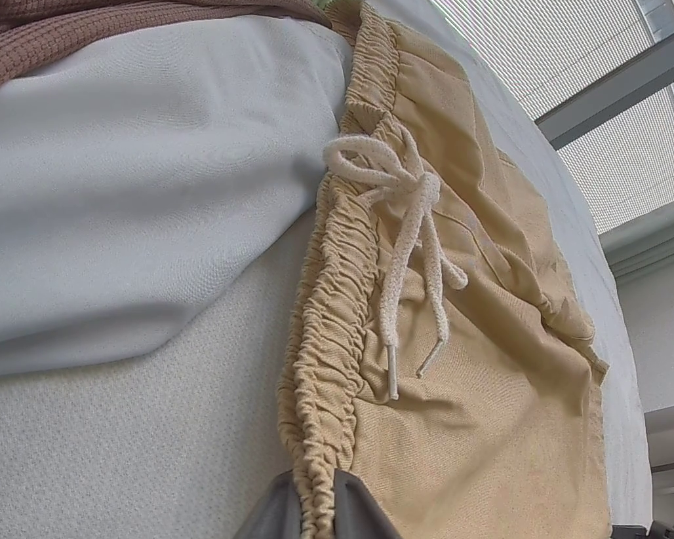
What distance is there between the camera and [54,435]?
0.199ft

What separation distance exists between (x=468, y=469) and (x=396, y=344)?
3.08 inches

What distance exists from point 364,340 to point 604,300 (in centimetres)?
84.9

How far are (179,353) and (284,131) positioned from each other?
0.303 ft

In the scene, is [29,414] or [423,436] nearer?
[29,414]

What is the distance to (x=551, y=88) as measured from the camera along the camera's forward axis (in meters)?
1.17

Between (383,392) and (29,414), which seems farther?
(383,392)

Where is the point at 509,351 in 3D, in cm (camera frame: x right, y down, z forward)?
(11.7, 5.3, 21.1)

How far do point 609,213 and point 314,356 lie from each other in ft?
6.52

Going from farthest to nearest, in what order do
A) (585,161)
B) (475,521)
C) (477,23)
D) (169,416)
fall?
(585,161) > (477,23) > (475,521) > (169,416)

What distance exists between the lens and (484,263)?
0.20 metres

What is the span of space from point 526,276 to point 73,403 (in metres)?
0.26

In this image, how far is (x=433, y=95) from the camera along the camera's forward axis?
0.18 metres

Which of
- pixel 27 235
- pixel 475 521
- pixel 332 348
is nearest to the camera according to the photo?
pixel 27 235

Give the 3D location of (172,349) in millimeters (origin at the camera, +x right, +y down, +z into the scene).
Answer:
(-49, 24, 92)

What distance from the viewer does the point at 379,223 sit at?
0.15 metres

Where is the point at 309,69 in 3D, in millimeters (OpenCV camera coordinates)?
(-12, -96, 150)

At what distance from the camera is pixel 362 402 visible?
0.11 meters

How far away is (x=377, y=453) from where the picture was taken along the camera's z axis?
0.10 metres

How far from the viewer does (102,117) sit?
71 mm

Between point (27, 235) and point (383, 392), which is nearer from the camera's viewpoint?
point (27, 235)

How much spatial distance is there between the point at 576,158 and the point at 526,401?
1.54 metres

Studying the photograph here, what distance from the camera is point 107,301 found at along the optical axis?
0.238ft
